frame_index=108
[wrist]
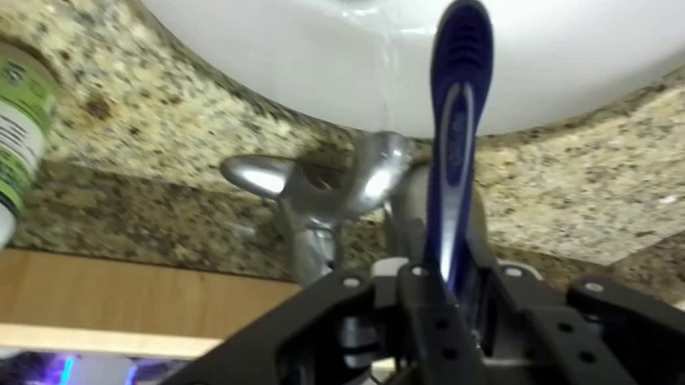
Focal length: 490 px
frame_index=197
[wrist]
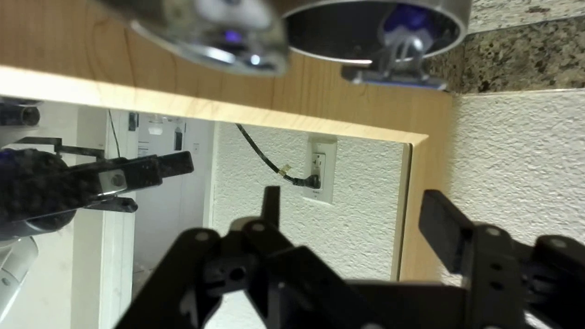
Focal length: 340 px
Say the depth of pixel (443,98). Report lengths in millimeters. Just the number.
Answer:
406
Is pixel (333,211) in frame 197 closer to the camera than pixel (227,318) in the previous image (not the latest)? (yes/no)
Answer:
No
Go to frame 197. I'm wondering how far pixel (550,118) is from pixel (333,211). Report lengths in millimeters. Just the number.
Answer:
332
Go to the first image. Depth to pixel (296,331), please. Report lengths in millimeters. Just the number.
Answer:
100
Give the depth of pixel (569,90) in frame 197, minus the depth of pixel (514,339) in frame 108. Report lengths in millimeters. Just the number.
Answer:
253
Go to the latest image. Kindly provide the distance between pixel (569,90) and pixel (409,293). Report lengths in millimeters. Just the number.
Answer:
395
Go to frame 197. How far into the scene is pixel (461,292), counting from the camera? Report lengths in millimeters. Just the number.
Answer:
93
